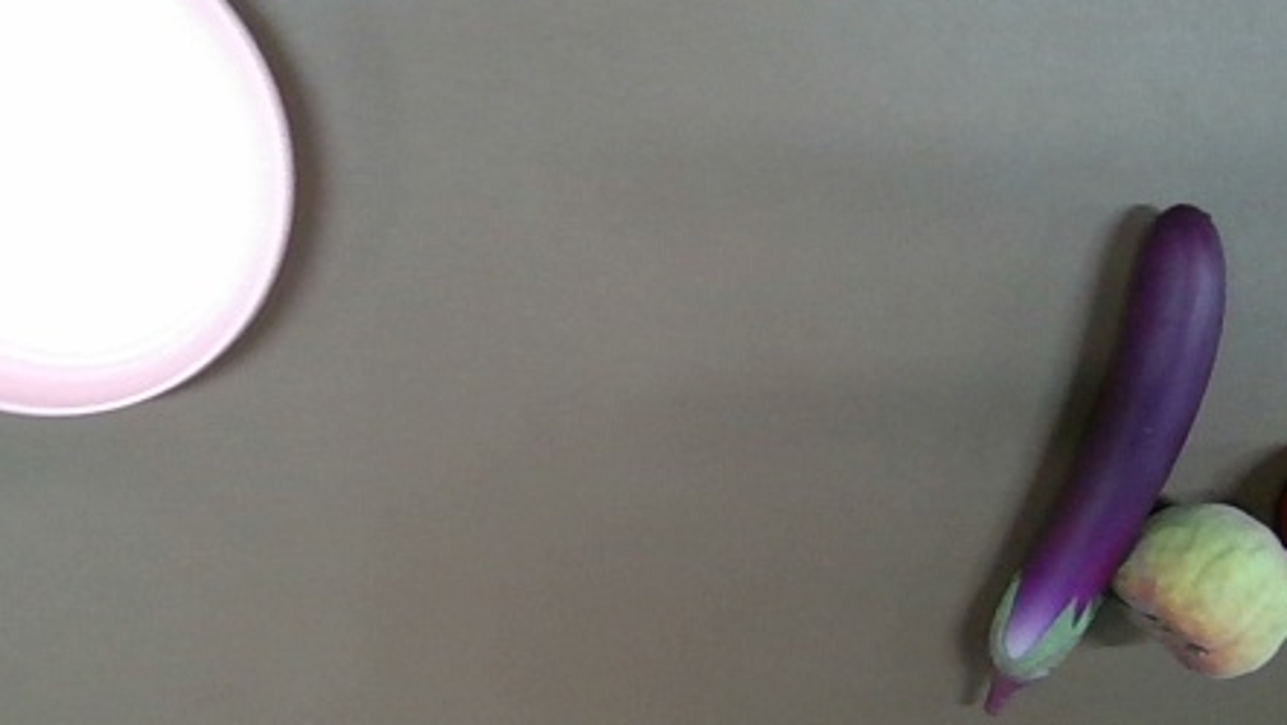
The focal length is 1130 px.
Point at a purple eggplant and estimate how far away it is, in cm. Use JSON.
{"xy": [1148, 406], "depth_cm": 48.9}
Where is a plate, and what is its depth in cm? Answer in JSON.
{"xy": [21, 132], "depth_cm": 44.2}
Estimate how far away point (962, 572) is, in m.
0.546
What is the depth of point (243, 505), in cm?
50.5
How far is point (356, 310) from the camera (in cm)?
48.4
